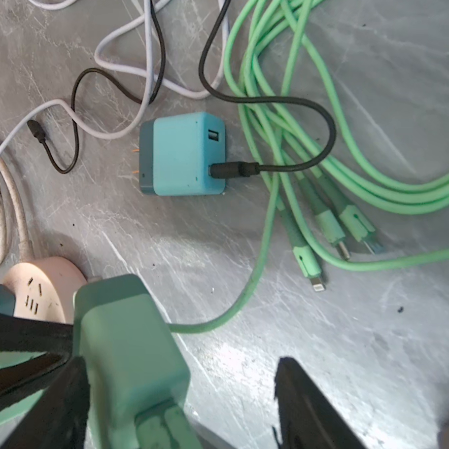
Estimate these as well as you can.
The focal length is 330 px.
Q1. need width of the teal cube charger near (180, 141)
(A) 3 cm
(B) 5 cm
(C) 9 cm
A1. B

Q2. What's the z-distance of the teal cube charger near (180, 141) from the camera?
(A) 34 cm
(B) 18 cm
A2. B

